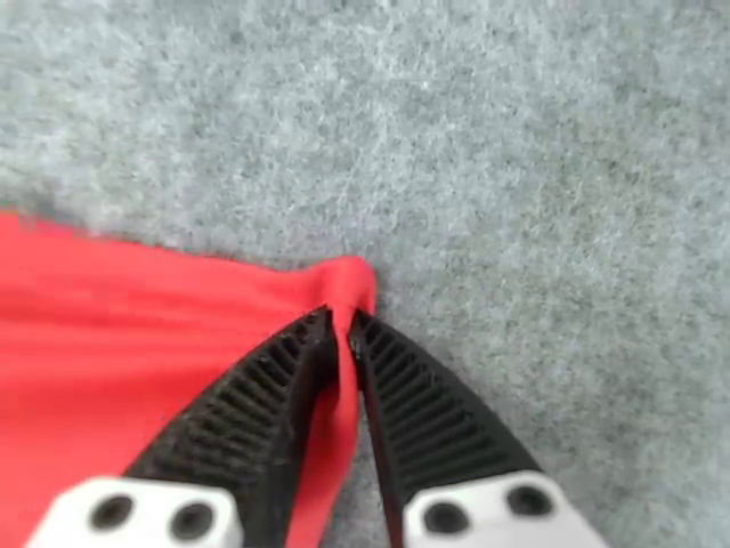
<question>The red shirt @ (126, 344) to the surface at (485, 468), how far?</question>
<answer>8.4 centimetres</answer>
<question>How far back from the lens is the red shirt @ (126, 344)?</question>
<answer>12.0 centimetres</answer>
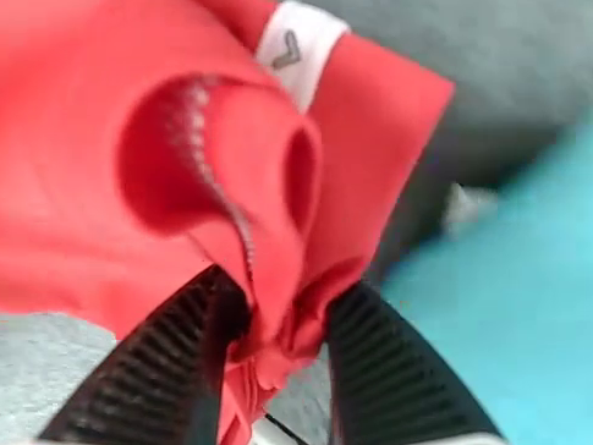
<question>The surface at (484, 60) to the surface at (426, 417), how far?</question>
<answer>17.0 centimetres</answer>
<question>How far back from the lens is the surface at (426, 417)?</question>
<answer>8.6 centimetres</answer>
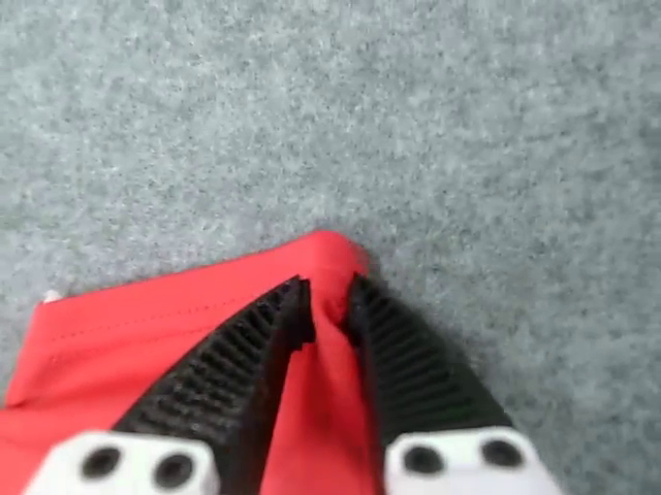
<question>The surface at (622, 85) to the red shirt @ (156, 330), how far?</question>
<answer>14.2 centimetres</answer>
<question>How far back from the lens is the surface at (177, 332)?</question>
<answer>13.7 centimetres</answer>
